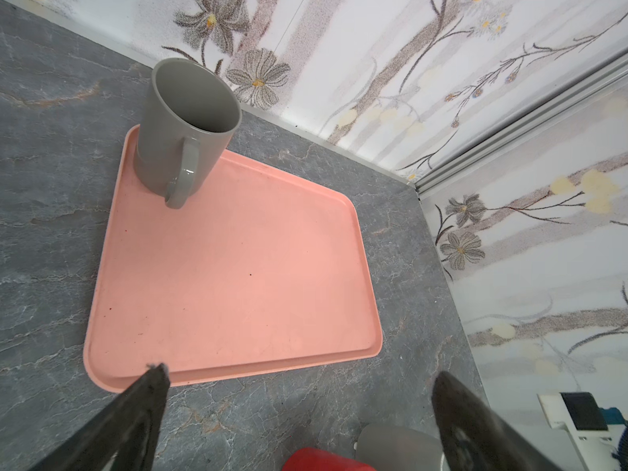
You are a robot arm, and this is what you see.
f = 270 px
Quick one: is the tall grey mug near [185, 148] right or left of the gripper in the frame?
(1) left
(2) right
1

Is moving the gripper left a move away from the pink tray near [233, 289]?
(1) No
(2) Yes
1

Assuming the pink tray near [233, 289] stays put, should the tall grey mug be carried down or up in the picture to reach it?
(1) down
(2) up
1

